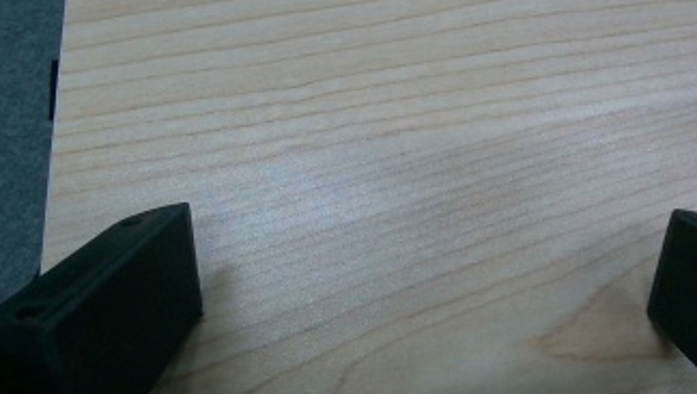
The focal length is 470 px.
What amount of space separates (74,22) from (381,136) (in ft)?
0.326

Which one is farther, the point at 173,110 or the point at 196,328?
the point at 173,110

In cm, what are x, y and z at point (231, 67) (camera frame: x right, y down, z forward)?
(-3.2, -3.6, 13.4)

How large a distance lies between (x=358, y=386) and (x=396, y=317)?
17 millimetres

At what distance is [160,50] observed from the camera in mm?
138

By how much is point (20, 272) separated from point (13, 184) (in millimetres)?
231

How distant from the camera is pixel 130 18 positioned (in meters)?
0.144

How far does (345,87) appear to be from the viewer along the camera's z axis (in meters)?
0.129

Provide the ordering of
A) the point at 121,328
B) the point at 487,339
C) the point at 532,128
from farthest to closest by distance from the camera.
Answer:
the point at 532,128 > the point at 487,339 > the point at 121,328

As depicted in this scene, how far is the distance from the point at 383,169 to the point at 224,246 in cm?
4.3

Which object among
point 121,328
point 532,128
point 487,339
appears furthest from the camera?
point 532,128

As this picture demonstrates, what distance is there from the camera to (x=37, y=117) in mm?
1254

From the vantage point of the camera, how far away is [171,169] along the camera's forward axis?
12.1 cm

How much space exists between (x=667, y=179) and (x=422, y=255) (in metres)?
0.065

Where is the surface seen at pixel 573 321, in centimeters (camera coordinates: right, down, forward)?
(5.0, 2.8, 9.9)

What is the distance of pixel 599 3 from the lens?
0.446 feet

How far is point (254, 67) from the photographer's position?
0.133 m

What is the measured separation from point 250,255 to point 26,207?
50.12 inches

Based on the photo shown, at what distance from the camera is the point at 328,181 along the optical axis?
0.117m

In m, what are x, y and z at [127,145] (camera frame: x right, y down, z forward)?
(-0.057, -0.013, 0.125)

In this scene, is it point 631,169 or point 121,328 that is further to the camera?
point 631,169

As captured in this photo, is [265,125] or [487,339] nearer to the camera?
[487,339]

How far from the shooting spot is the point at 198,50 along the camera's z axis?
0.137 m
